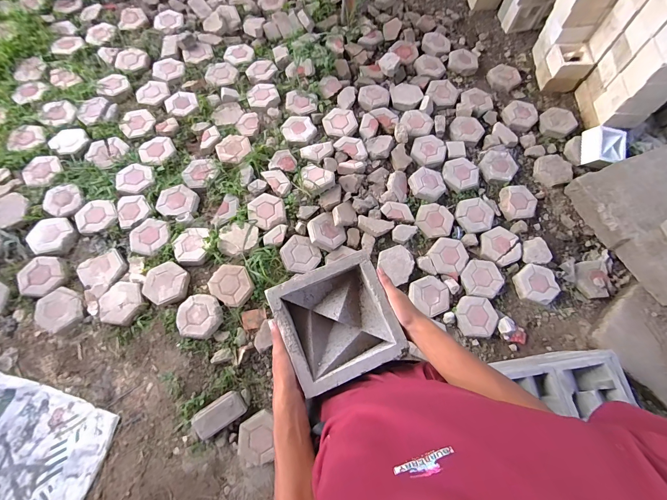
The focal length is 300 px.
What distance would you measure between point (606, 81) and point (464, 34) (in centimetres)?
98.1

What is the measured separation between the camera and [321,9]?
220.0 centimetres

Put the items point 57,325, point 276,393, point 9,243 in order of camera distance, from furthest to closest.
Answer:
1. point 9,243
2. point 57,325
3. point 276,393

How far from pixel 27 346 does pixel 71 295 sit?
11.64 inches

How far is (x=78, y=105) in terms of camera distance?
6.141 ft

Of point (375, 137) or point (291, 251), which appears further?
point (375, 137)

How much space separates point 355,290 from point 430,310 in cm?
110.5

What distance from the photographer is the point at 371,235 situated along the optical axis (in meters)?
1.655

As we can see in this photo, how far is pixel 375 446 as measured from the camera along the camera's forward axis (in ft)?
0.930

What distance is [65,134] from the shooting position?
1.786 meters

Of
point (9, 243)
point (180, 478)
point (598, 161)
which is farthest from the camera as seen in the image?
point (598, 161)

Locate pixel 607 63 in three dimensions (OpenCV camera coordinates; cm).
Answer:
(159.7, -108.9, 176.7)

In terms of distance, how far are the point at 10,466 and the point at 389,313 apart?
5.673ft

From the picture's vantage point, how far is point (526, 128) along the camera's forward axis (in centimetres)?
192.0

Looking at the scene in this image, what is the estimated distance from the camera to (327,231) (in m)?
1.633

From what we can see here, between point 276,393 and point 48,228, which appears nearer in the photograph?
point 276,393

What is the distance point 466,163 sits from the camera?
176.2cm

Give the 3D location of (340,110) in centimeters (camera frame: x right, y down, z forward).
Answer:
(4.6, -86.8, 188.6)

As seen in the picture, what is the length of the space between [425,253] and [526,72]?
5.084 ft

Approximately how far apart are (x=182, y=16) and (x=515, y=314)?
2.923m

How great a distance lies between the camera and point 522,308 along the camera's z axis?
1613mm

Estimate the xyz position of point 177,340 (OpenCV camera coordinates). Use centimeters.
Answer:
(-73.1, 42.4, 141.7)

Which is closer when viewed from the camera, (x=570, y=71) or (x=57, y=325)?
(x=57, y=325)
